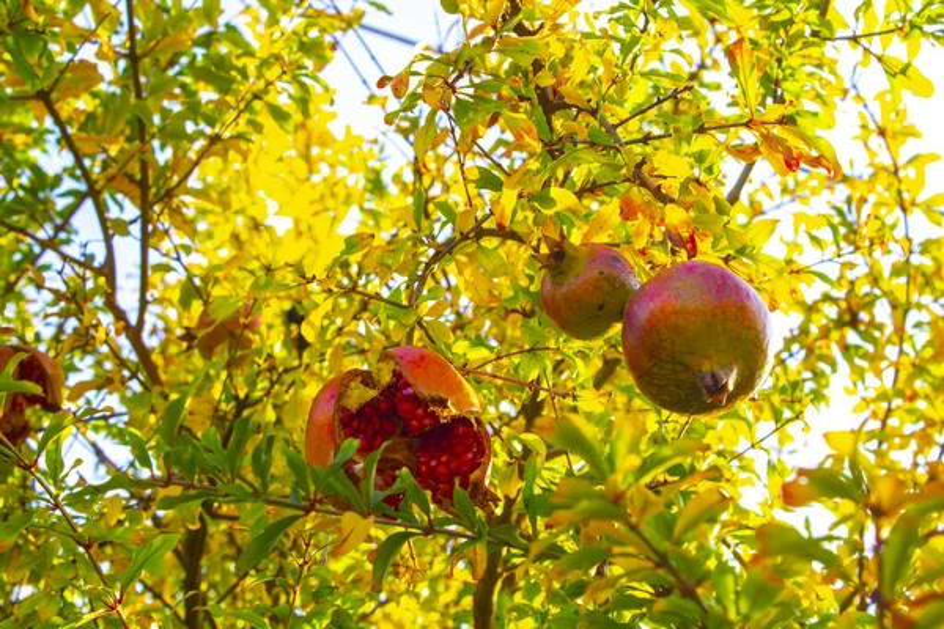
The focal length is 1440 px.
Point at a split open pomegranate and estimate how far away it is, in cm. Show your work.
Position in the image: (406, 423)
Edges: (318, 395), (490, 452)
Apparent size = √((490 − 318)² + (452 − 395)²) = 181 px
True size ≈ 10.4 cm
Distance = focal length × true size ÷ apparent size = 1440 × 10.4 ÷ 181 = 82.7 cm
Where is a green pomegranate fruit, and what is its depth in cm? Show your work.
Position in the image: (697, 338)
Edges: (674, 266), (719, 411)
Apparent size = √((719 − 674)² + (411 − 266)²) = 152 px
True size ≈ 7.6 cm
Distance = focal length × true size ÷ apparent size = 1440 × 7.6 ÷ 152 = 72.0 cm
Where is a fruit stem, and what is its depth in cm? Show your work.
Position in the image: (518, 382)
Edges: (457, 367), (576, 397)
Apparent size = √((576 − 457)² + (397 − 367)²) = 123 px
True size ≈ 7.4 cm
Distance = focal length × true size ÷ apparent size = 1440 × 7.4 ÷ 123 = 86.6 cm
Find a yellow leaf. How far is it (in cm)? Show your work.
Position in the image: (700, 510)
Edges: (672, 533), (722, 494)
Apparent size = √((722 − 672)² + (533 − 494)²) = 63 px
True size ≈ 2.5 cm
Distance = focal length × true size ÷ apparent size = 1440 × 2.5 ÷ 63 = 57.1 cm
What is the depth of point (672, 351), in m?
0.723
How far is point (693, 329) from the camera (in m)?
0.717
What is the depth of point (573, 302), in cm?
80.3
